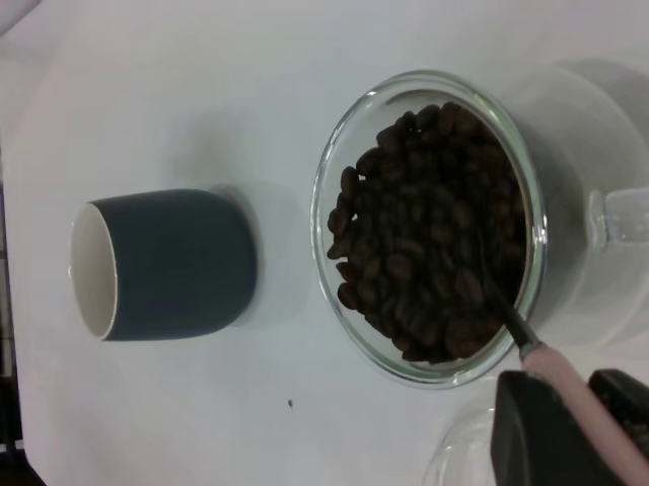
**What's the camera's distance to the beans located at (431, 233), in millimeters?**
I'd estimate 181 mm.

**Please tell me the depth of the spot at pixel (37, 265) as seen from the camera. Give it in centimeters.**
It's roughly 77.1 cm from the lens.

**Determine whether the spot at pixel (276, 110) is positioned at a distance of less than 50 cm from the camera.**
yes

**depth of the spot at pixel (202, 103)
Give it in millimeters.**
It's roughly 418 mm from the lens.

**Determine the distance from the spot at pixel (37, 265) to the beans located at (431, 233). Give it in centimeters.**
That's roughly 70.3 cm.

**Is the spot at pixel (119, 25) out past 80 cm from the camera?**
no

